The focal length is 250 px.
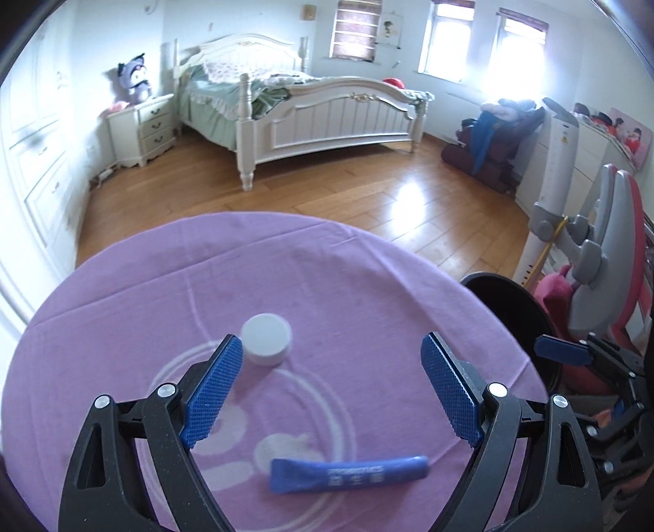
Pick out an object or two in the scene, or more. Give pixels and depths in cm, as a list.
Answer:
- white bed [319, 111]: 138.1 cm
- nightstand [143, 127]: 154.7 cm
- blue sachet [348, 474]: 11.4 cm
- black bin [511, 323]: 42.7 cm
- purple tablecloth [327, 278]: 22.7 cm
- white round cap [267, 339]: 16.7 cm

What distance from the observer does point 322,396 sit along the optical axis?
0.16 m

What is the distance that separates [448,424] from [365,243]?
191 mm

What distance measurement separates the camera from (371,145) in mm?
2220

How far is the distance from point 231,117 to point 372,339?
1.45m

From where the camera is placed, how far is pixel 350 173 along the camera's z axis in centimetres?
166.9

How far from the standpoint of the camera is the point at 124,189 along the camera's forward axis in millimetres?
1417

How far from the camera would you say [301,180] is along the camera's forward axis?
1526 millimetres

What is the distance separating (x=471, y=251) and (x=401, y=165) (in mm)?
1089

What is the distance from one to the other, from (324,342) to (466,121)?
2822 mm

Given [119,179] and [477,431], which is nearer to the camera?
[477,431]

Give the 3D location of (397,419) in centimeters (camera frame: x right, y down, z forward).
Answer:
(4.8, 10.0, 14.8)

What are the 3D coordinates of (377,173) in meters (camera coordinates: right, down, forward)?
(0.359, -0.736, 1.731)

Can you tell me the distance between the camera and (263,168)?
1.61m

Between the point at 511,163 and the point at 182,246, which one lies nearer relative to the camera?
the point at 182,246

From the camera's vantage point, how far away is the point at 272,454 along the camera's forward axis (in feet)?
0.41

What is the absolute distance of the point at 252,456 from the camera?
0.12 metres

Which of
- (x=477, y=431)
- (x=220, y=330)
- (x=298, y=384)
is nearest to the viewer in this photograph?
(x=477, y=431)
